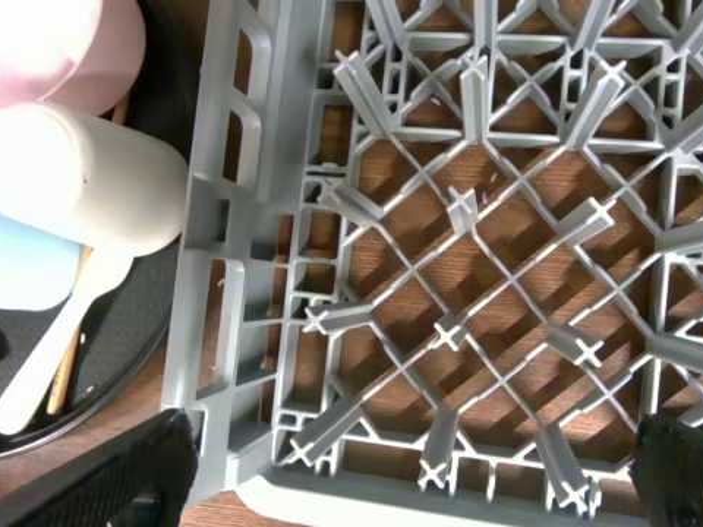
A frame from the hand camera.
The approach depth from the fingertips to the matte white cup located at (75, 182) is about 6 in.
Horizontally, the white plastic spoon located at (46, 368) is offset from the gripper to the left.
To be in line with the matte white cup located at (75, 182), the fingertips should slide 6 in left.
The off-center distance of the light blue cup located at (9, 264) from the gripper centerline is 9 in left.
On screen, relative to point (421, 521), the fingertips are higher.
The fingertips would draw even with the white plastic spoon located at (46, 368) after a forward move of 7 in.
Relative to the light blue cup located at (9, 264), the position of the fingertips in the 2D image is lower.
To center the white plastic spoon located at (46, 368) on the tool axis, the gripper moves 9 in left and 4 in down.
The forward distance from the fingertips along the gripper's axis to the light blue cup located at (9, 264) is 7 in.
